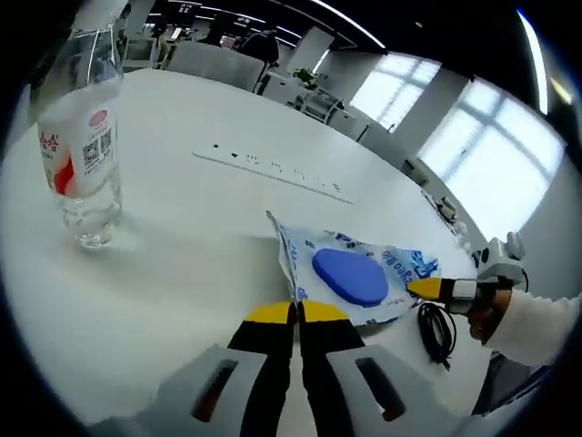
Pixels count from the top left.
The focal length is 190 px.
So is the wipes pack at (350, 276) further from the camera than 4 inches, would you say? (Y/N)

Y

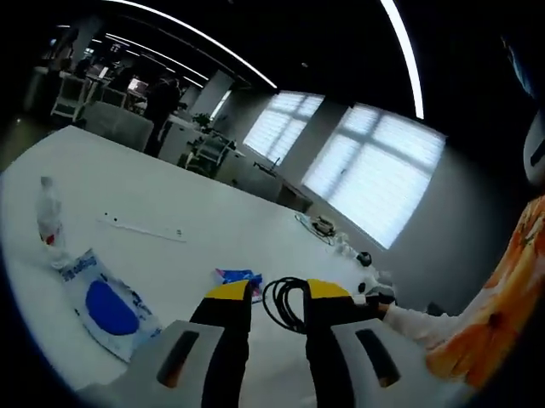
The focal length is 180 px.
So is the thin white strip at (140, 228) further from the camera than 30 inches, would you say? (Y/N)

N

